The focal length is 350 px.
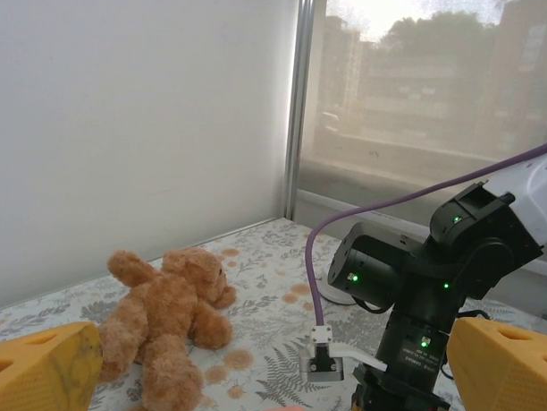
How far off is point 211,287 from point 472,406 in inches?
19.99

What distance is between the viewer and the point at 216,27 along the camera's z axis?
76.8 centimetres

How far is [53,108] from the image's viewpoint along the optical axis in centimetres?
58.2

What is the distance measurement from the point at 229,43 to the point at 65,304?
0.632 metres

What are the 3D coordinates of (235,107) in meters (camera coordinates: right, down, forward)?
(-0.094, -0.242, 0.867)

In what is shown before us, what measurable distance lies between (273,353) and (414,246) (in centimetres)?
27.3

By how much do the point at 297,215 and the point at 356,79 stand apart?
0.421 meters

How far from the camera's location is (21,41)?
528 millimetres

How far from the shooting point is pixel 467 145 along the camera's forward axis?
0.780 metres

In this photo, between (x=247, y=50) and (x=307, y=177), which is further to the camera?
(x=307, y=177)

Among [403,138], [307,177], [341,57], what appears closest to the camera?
[403,138]

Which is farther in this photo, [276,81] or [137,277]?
[276,81]

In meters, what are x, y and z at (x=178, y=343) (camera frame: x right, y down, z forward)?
(-0.119, 0.172, 0.434)

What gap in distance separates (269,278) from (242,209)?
319mm

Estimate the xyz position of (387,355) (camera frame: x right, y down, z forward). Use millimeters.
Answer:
(107, 141, 330)

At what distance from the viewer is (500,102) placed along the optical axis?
28.42 inches

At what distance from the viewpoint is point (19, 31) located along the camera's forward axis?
52.3 cm

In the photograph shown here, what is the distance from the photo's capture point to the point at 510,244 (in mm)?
294

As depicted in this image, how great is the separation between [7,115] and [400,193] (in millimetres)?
833

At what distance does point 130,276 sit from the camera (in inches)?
19.38

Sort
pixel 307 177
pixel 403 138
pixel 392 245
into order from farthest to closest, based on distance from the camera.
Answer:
pixel 307 177, pixel 403 138, pixel 392 245

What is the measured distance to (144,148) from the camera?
2.372 feet

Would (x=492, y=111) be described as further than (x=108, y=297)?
Yes
